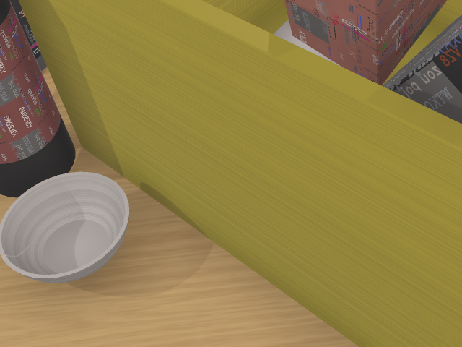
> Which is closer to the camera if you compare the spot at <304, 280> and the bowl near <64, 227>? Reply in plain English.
It's the spot at <304, 280>.
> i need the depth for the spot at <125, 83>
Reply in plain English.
Looks like 51.7 centimetres.
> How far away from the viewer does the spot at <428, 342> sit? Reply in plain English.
43.2 centimetres from the camera.
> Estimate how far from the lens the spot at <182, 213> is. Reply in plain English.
About 59.4 centimetres.
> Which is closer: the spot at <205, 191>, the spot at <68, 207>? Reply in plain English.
The spot at <205, 191> is closer to the camera.
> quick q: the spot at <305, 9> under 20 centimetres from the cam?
no
